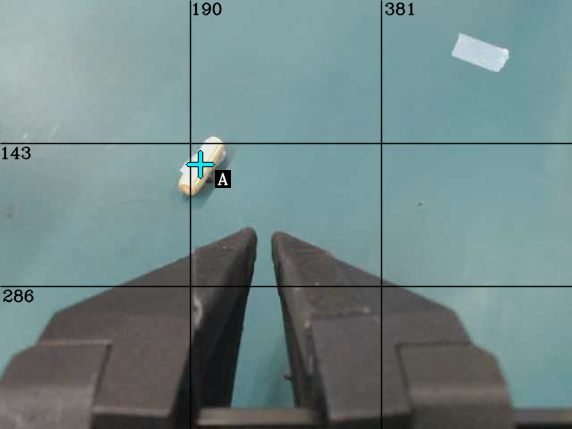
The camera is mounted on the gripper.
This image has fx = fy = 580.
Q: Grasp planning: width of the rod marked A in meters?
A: approximately 0.010 m
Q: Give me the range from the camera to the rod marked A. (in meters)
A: approximately 0.227 m
